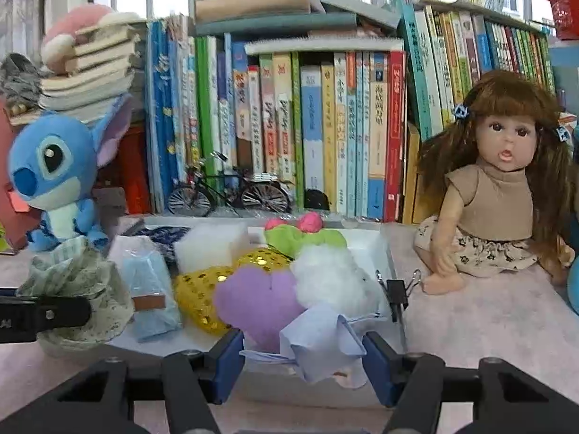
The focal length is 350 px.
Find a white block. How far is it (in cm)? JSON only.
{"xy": [206, 246], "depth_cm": 32.6}
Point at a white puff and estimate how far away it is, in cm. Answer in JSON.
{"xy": [329, 276], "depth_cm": 26.5}
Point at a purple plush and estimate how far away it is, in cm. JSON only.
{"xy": [255, 300], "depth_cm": 25.5}
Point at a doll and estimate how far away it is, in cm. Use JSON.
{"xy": [499, 165], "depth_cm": 31.2}
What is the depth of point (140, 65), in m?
0.405
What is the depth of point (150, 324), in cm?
27.1
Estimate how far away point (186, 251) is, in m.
0.320
